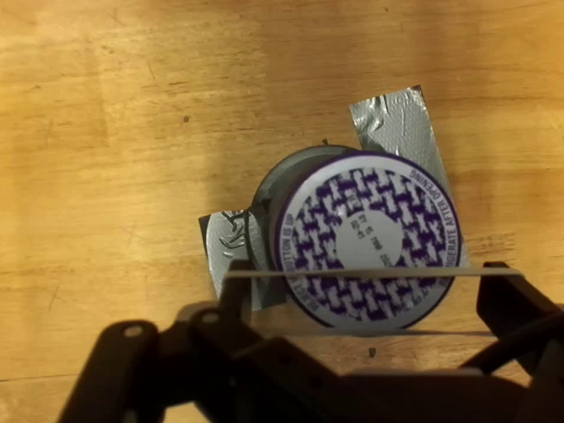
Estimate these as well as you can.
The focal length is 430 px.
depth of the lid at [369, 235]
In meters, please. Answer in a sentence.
The distance from the camera to the lid at [369, 235] is 0.146 m.
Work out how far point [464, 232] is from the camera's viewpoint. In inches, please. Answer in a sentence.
From the lens, point [464, 232] is about 11.0 in away.
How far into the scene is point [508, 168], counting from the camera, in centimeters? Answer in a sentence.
Measured from the camera, point [508, 168] is 27.8 cm away.
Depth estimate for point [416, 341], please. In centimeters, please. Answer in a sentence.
From where the picture was taken, point [416, 341] is about 28.2 cm away.
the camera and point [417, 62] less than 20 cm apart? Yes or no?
no
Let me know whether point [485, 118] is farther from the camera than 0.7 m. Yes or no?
no
